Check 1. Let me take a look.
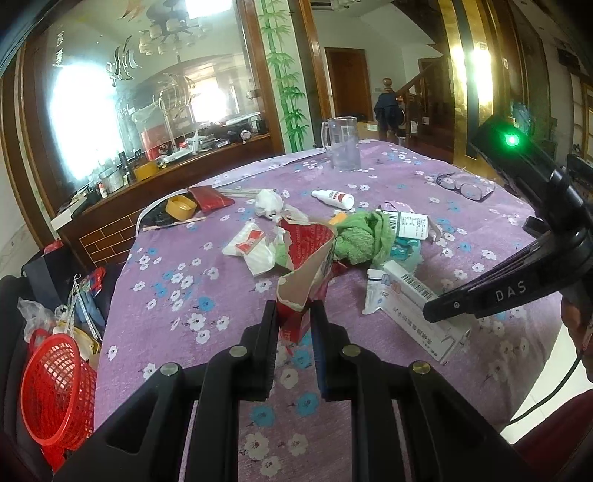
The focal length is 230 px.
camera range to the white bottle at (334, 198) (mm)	426
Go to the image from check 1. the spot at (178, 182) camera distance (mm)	805
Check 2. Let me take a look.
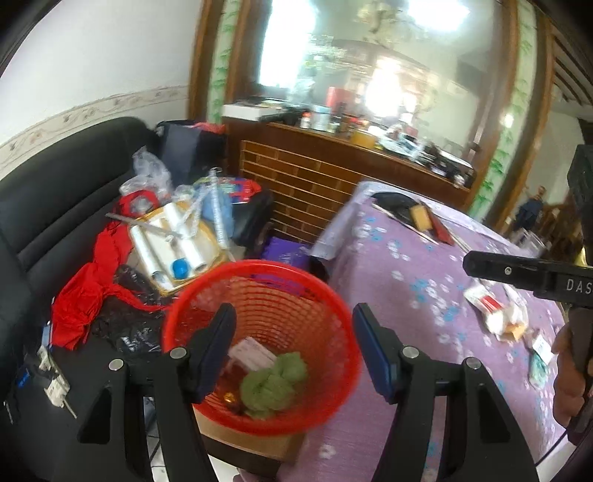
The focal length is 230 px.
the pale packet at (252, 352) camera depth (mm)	333
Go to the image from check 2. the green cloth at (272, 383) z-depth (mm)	257
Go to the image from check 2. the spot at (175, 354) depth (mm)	70
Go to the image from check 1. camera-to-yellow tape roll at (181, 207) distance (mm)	497
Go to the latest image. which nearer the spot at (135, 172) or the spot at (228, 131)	spot at (135, 172)
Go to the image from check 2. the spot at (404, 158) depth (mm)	822
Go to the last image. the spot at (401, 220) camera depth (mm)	522
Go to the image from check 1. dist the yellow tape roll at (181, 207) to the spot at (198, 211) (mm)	49
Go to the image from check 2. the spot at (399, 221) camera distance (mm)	531
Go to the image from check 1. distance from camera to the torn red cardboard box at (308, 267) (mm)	104
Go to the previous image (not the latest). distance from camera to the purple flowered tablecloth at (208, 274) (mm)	330
